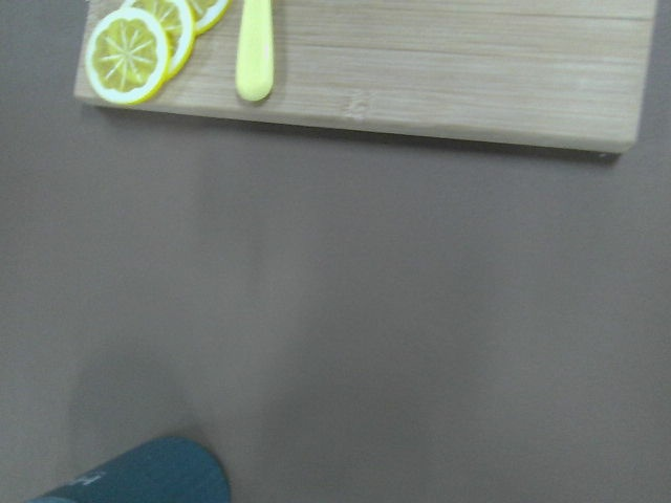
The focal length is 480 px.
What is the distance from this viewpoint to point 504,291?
26.8 centimetres

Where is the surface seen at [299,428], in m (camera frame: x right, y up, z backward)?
(-0.022, -0.106, -0.288)

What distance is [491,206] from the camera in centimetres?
27.1

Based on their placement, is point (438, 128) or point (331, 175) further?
point (331, 175)

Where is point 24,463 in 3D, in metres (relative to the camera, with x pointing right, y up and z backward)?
(-0.211, -0.144, -0.325)

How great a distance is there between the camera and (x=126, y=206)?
31.8 cm

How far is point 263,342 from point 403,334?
0.08 metres

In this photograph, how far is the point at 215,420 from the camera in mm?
299

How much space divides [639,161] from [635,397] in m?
0.12

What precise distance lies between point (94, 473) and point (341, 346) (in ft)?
0.46

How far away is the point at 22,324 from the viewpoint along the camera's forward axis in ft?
1.09

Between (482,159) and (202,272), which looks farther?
(202,272)

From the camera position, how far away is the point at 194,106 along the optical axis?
29.3cm

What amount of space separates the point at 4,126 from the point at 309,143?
22.5 centimetres

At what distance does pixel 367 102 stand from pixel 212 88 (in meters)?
0.10

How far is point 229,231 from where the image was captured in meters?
0.30

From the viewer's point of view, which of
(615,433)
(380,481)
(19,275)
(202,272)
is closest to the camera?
(615,433)

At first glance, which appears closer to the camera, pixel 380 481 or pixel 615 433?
pixel 615 433

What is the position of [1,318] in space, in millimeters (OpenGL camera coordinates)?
(-232, -47, -335)

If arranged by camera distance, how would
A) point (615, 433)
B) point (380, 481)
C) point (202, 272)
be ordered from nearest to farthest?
point (615, 433), point (380, 481), point (202, 272)

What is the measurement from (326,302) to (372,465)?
9.7cm

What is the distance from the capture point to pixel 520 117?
254 mm

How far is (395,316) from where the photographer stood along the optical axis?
0.28 m
